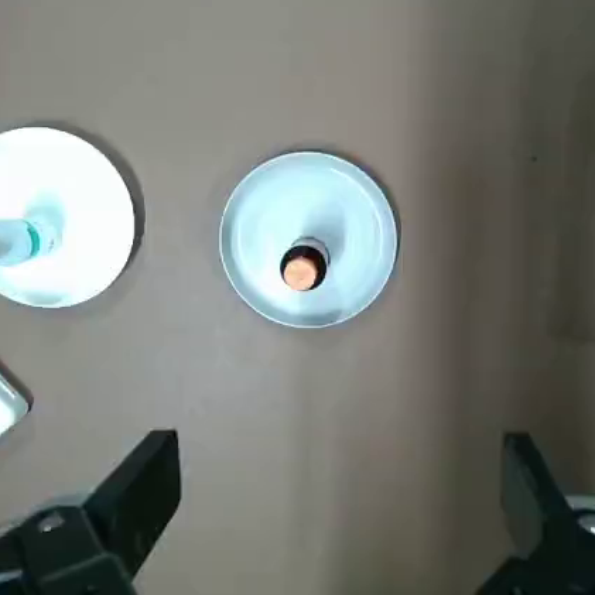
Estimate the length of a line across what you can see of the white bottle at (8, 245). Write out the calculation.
Real size ≈ 4.3 cm
Edges: (8, 219), (8, 264)
Size in pixels = 264 − 219 = 45 px
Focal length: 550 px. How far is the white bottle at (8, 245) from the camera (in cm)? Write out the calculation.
Distance from the camera = focal length × real size ÷ size in pixels = 550 × 4.3 ÷ 45 = 52.6 cm
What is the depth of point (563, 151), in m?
0.59
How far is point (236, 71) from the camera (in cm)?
55.9
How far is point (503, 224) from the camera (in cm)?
59.6
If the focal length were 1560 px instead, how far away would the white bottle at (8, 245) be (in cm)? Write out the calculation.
Distance from the camera = focal length × real size ÷ size in pixels = 1560 × 4.3 ÷ 45 = 149.1 cm
